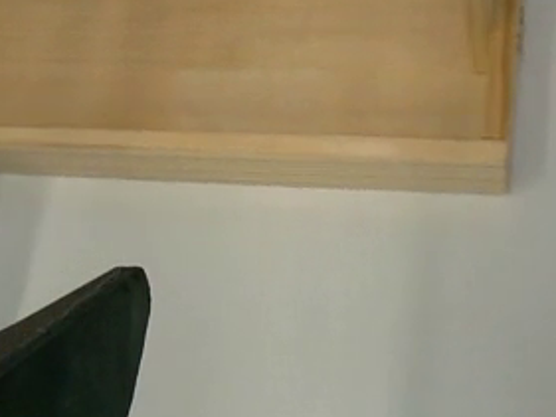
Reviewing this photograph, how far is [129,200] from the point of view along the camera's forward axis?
606mm

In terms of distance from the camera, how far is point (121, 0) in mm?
693

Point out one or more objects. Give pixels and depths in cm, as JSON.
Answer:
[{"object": "rack", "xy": [208, 40], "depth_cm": 64.5}]

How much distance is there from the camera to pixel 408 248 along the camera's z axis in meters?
0.52

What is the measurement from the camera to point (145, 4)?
0.68 meters

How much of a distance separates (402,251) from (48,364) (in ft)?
1.40

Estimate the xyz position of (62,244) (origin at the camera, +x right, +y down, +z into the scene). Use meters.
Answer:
(-0.160, 0.026, 0.608)

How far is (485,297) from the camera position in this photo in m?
0.49

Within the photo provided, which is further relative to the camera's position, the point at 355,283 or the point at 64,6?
the point at 64,6

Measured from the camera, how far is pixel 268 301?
0.54 m

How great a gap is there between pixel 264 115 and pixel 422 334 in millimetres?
211

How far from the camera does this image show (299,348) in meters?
0.52

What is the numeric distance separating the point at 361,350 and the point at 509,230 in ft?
0.41

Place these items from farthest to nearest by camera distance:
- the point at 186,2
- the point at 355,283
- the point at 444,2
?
1. the point at 186,2
2. the point at 444,2
3. the point at 355,283

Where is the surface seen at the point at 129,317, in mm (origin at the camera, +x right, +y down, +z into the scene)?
(-26, 20, 145)

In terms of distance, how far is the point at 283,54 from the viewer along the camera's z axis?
61.5 centimetres

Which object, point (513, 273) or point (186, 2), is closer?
point (513, 273)

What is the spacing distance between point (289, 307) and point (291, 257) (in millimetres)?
36
